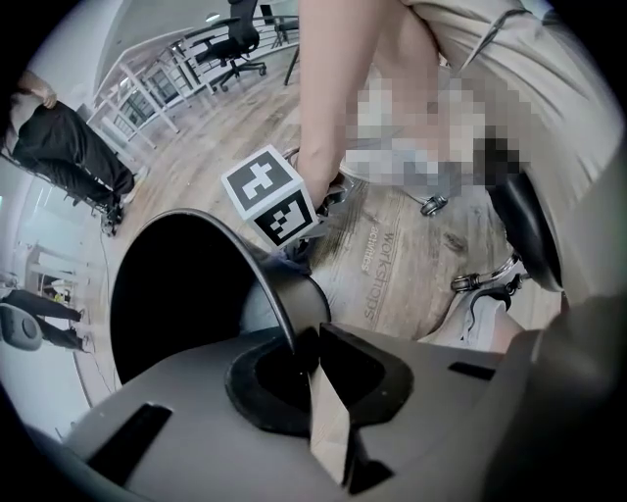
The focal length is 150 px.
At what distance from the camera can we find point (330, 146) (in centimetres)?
14.6

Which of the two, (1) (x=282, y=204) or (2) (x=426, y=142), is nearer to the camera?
(1) (x=282, y=204)

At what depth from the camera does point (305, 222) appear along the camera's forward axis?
16.4 centimetres

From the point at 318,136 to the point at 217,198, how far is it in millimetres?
422

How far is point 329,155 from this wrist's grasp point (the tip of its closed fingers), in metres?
0.168

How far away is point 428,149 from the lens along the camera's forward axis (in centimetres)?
22.2

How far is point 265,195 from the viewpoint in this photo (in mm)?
123

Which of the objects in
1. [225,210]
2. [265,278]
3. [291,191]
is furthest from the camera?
[225,210]

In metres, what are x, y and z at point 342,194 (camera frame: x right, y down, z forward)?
(0.042, -0.087, 0.222)

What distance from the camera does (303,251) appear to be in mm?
255

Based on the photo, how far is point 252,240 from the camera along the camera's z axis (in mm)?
349

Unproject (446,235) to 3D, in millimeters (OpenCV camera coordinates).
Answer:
(326, -36, 298)

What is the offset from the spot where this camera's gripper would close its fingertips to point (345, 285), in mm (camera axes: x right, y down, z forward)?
(54, 21, 189)

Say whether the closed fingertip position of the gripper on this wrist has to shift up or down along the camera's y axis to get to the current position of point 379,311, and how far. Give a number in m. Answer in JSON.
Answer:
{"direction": "down", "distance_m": 0.072}

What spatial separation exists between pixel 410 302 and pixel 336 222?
0.796 feet

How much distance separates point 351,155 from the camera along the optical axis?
1.102 ft

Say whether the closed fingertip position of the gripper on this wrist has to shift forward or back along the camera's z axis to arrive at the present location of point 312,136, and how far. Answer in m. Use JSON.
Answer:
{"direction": "forward", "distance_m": 0.028}

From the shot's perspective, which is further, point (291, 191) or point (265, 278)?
point (291, 191)

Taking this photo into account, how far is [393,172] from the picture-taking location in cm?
30.3

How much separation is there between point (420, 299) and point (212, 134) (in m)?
1.083

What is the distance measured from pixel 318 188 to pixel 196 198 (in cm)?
51.5

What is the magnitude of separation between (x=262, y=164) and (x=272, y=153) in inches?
0.65

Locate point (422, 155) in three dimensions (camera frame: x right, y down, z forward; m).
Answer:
(0.222, -0.197, 0.236)

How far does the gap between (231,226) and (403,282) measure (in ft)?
1.461

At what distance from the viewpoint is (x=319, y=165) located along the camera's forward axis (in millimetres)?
157

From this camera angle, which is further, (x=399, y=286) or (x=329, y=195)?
(x=399, y=286)

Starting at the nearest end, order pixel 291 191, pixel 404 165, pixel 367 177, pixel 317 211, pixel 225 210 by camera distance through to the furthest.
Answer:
pixel 291 191 → pixel 317 211 → pixel 404 165 → pixel 367 177 → pixel 225 210
